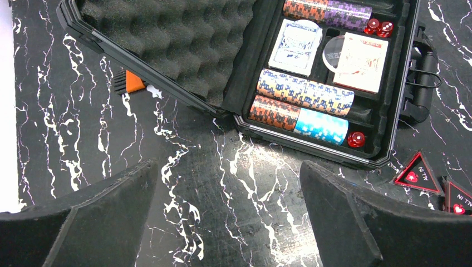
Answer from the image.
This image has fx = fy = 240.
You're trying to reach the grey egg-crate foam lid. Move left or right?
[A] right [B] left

[B]

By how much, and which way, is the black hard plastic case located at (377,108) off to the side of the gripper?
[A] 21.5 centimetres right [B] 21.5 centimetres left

[A]

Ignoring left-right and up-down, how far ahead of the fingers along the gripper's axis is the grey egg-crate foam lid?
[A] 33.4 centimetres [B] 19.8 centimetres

[B]

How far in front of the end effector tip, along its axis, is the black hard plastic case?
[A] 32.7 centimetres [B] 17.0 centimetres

[B]

